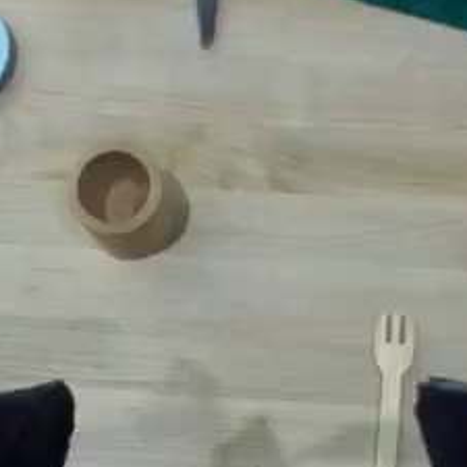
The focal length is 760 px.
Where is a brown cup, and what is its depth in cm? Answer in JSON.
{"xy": [127, 198], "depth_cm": 47.4}
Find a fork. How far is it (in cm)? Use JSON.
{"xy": [393, 333], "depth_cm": 48.0}
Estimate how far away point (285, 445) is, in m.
0.475
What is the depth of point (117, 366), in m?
0.487
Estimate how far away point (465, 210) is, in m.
0.492
